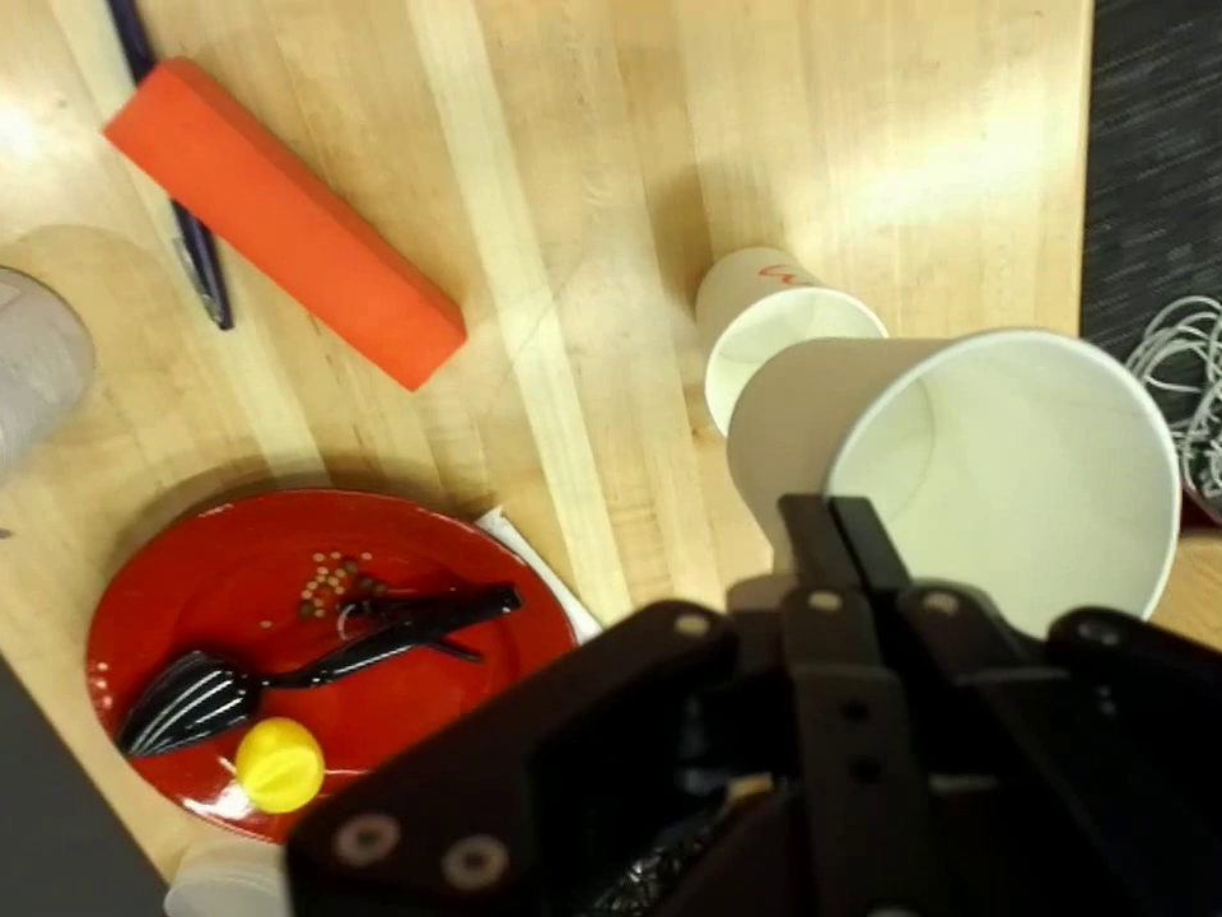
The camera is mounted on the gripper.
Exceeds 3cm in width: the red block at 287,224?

yes

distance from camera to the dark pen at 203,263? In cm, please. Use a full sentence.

Seen from the camera, the dark pen at 203,263 lies at a depth of 40.1cm.

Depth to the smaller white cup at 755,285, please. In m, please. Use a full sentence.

Measured from the camera, the smaller white cup at 755,285 is 0.379m away.

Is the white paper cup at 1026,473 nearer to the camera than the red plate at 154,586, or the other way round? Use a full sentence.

Between the red plate at 154,586 and the white paper cup at 1026,473, the one closer to the camera is the white paper cup.

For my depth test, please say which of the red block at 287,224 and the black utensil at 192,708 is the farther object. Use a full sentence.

Given the red block at 287,224 and the black utensil at 192,708, the farther one from the lens is the black utensil.

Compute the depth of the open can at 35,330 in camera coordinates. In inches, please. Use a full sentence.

Seen from the camera, the open can at 35,330 lies at a depth of 15.2in.

